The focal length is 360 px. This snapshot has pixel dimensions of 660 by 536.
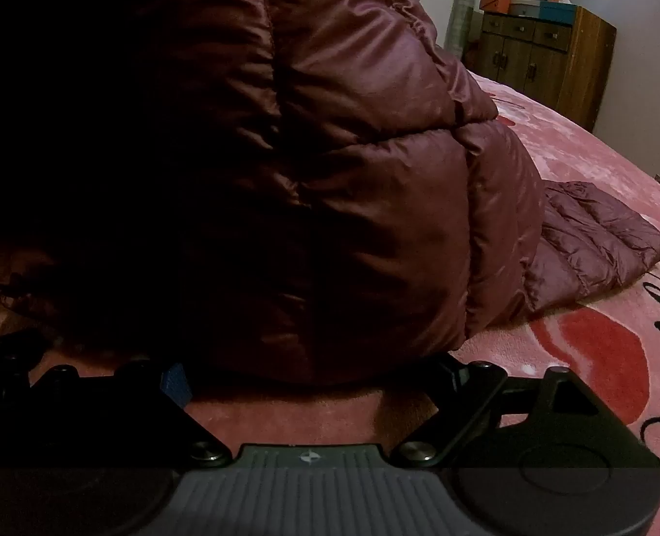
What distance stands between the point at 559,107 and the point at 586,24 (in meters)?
0.469

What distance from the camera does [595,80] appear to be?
1.244 m

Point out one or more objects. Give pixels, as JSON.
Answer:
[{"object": "quilted sleeve", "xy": [597, 241]}, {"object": "pink bed blanket", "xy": [581, 156]}]

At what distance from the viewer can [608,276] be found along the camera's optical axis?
16.8cm

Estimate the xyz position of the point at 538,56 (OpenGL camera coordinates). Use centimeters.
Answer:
(107.7, 110.5, -143.2)

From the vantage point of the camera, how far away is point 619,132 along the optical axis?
123.9 centimetres

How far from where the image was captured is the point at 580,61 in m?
1.200

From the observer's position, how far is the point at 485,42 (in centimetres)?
190.9

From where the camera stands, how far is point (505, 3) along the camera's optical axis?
1612mm

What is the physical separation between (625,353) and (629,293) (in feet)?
0.213

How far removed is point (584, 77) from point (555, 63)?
16.4 cm

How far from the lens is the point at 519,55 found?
1.595 m

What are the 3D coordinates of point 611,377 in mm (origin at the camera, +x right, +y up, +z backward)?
(135, -52, -130)

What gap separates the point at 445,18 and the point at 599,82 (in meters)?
1.193

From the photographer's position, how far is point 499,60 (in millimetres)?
1796
